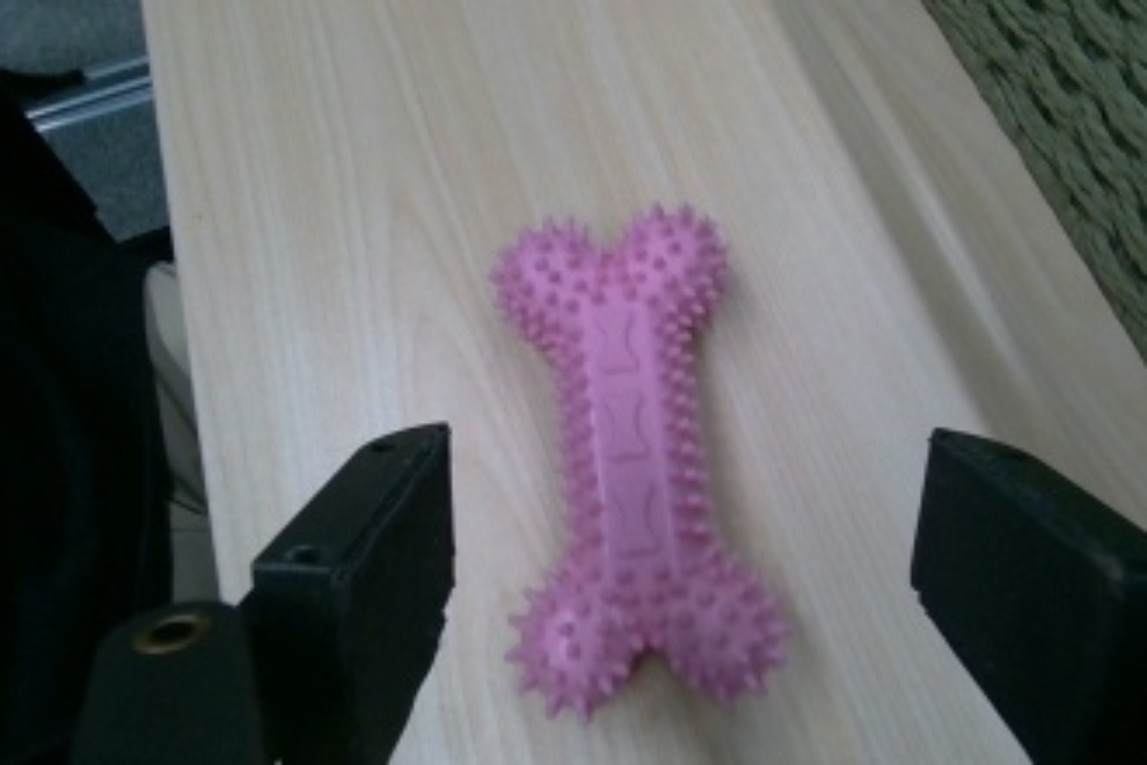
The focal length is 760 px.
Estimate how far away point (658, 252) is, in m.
0.180
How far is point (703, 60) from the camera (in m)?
0.232
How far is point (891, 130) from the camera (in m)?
0.217
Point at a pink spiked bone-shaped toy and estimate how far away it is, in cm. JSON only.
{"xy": [651, 589], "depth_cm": 15.4}
